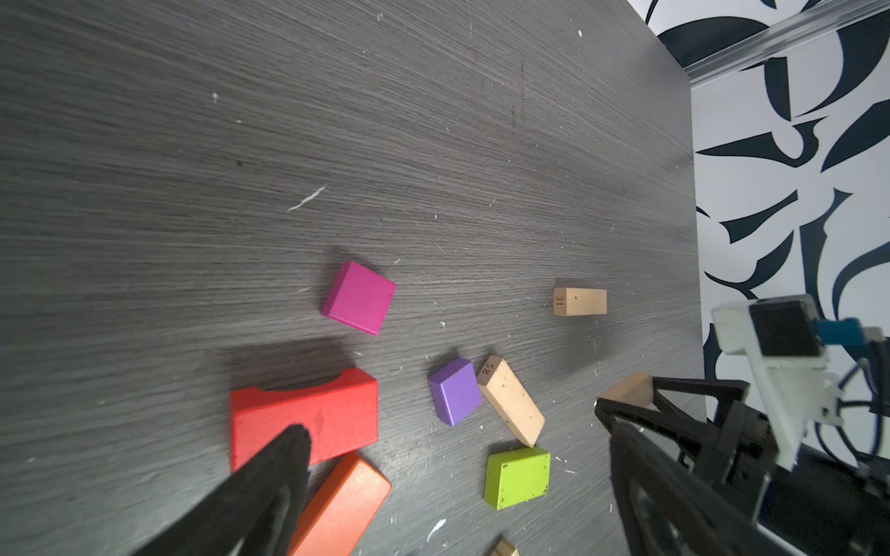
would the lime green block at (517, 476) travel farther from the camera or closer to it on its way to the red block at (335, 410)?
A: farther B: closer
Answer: B
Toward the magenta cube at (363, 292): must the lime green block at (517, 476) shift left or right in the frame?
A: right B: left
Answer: B
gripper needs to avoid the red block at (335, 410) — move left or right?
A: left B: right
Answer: B
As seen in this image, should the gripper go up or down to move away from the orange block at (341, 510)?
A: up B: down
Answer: A
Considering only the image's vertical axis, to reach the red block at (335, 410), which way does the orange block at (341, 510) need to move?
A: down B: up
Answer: B
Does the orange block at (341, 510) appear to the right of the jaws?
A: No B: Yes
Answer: A
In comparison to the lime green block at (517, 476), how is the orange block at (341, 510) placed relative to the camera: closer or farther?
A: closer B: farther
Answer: A
